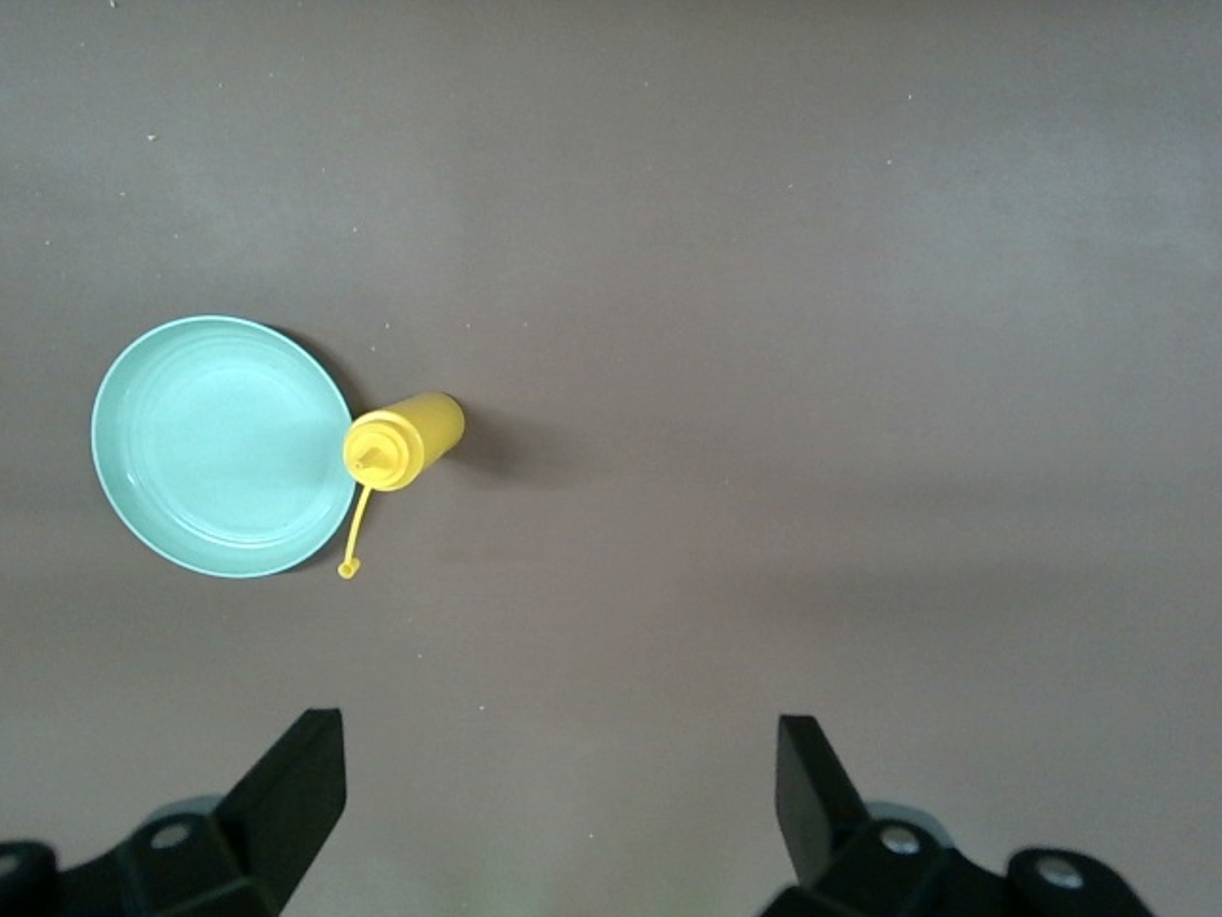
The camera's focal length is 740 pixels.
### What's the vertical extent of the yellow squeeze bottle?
It stands 0.15 metres high.

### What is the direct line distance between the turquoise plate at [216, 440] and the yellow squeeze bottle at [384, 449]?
0.23 metres

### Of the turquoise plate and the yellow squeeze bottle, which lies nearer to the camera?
The yellow squeeze bottle is the nearer one.

